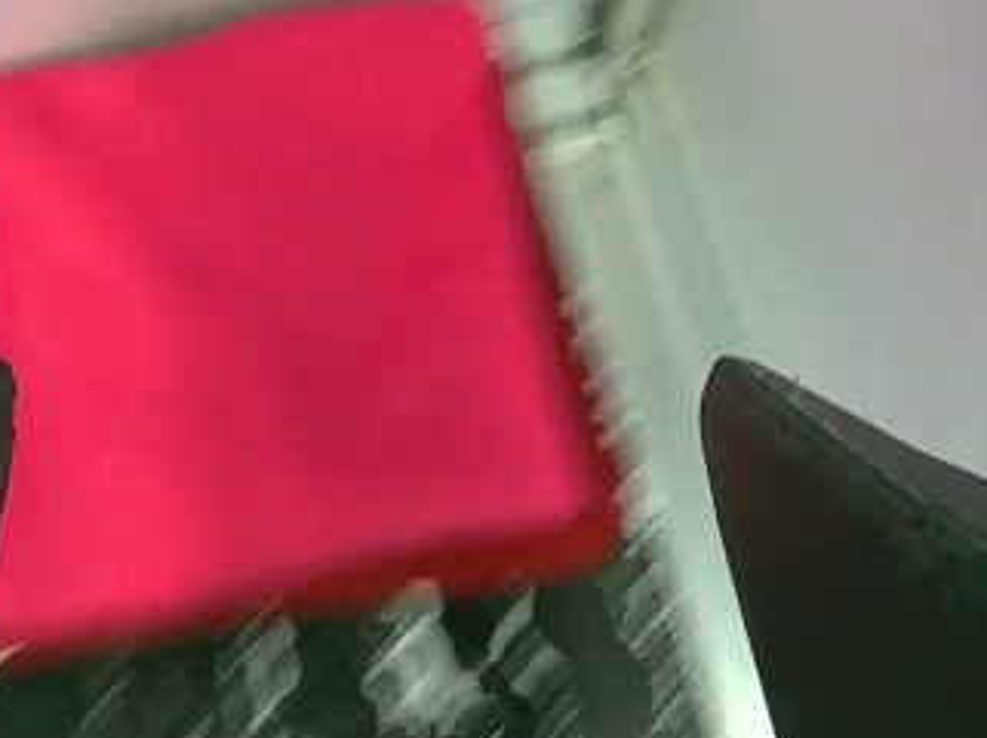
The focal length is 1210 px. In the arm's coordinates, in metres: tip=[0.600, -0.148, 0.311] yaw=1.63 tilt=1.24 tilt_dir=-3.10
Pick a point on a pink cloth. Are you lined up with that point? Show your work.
Pink cloth: pixel (250, 256)
Going straight down, the gripper lands at: (328, 583)
Gap right in the picture ≈ -0.030 m
Gap up in the picture ≈ 0.118 m
Picture right, in the arm's axes = (cos(yaw), sin(yaw)) = (cos(1.63), sin(1.63)) = (-0.059, 0.998)
Picture up, in the arm's axes = (-sin(yaw), cos(yaw)) = (-0.998, -0.059)
Move = gap right · picture right + gap up · picture up = -0.030 · (-0.059, 0.998) + 0.118 · (-0.998, -0.059) = (-0.116, -0.037) m
New position = tip + move = (0.600, -0.148) + (-0.116, -0.037) = (0.484, -0.185) m
Distance to move = √((-0.116)² + (-0.037)²) = 0.122 m
Lined up (within 0.02 m)? 0.122 ≥ 0.02, so no
